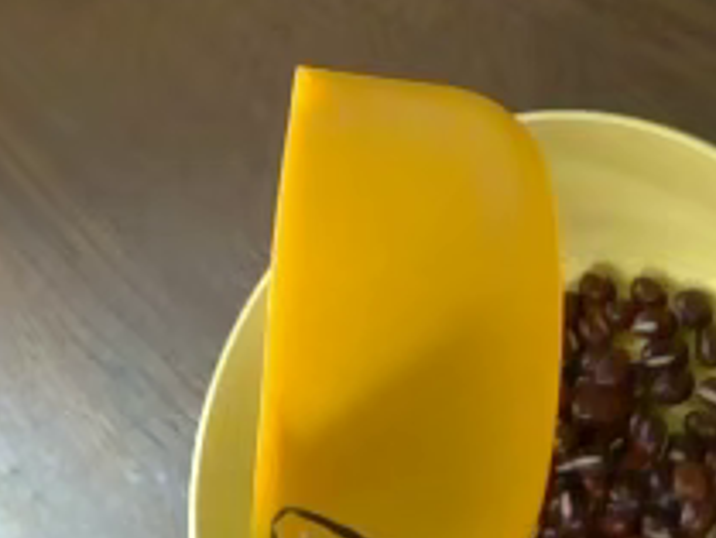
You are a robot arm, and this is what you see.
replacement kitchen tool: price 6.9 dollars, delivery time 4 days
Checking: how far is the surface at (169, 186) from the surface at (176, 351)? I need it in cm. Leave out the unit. 6
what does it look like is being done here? it looks like a yellow spatula-like tool is being used to stir or scoop from a bowl.
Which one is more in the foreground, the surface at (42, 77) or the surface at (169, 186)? surface at (169, 186)
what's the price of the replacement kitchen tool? 6.9 dollars
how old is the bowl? i can't tell the bowl's age from a photo.
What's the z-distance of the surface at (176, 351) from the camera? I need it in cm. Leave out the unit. 34
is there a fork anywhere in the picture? no, there's no fork in view.
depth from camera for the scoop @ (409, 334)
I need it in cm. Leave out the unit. 12
